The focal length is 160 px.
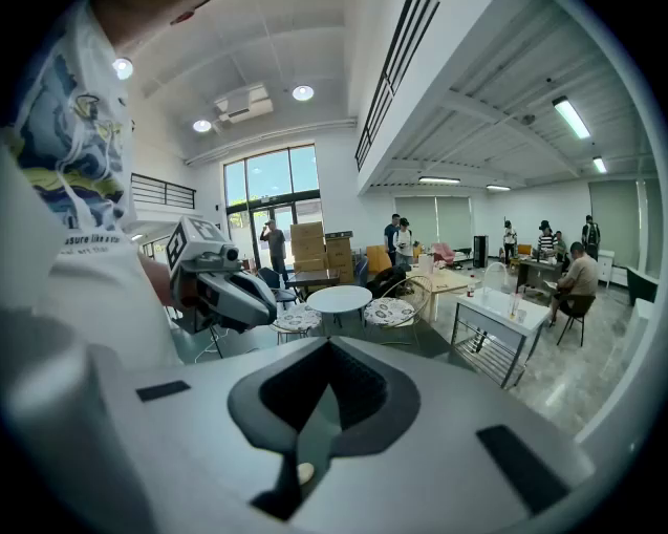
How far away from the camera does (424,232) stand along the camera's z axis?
5080mm

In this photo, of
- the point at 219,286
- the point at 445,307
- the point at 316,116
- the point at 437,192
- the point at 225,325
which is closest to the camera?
the point at 219,286

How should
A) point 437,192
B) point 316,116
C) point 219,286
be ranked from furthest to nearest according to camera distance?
point 437,192 > point 316,116 > point 219,286

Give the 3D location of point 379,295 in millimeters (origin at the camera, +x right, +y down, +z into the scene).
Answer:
(501, 316, 1708)

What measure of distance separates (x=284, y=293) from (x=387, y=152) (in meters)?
2.760

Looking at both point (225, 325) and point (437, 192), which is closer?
point (225, 325)

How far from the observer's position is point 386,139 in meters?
2.032

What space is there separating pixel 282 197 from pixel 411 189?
445.2cm

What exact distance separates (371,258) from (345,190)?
7.814ft

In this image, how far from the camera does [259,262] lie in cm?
519.9

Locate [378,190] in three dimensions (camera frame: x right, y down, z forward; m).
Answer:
(1.480, -2.565, 4.884)

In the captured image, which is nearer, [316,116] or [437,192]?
[316,116]

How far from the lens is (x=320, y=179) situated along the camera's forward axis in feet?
15.369

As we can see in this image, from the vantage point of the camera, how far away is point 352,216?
5.051 m

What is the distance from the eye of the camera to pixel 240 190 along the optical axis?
474.3 centimetres

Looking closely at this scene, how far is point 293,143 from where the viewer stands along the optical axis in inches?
169.29

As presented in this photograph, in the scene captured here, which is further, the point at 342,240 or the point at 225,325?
the point at 342,240

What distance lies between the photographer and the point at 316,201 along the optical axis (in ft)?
16.492

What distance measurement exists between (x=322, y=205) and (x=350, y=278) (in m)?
2.596

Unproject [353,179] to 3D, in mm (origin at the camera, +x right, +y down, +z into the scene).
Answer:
(650, -2825, 4716)

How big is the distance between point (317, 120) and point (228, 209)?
4192 mm

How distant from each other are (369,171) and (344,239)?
1.707m

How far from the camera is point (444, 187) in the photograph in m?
4.649
